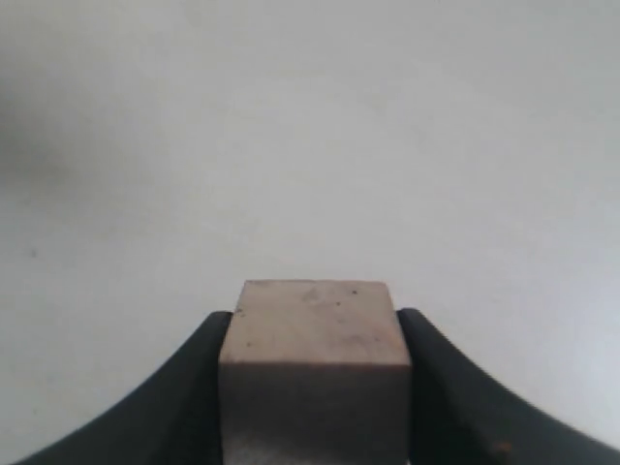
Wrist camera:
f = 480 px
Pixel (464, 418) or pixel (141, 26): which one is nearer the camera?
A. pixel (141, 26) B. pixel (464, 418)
B.

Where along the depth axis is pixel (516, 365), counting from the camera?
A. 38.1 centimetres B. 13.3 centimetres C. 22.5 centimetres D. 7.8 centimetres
C.

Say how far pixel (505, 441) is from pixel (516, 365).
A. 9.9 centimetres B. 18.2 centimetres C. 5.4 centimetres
B.

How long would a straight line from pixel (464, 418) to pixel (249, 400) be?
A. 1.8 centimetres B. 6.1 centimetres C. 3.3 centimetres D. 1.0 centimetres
C.

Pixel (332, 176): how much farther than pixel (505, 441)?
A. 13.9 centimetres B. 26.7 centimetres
A.

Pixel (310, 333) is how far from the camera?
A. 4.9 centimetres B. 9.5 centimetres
B.

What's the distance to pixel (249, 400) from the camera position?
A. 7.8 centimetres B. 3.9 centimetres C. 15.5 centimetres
A.

